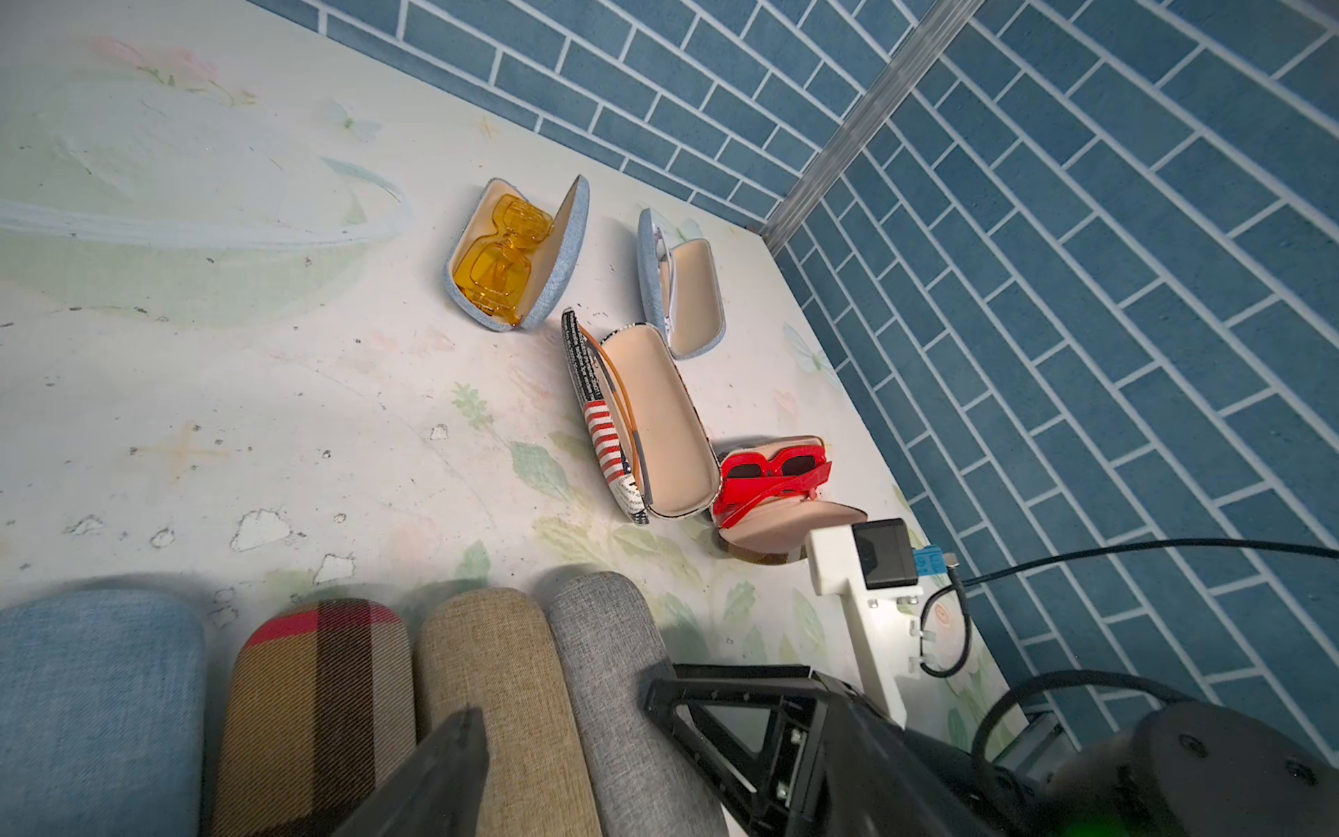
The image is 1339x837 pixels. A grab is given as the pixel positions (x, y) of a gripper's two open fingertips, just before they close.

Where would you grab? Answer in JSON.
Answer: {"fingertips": [[461, 206], [574, 283]]}

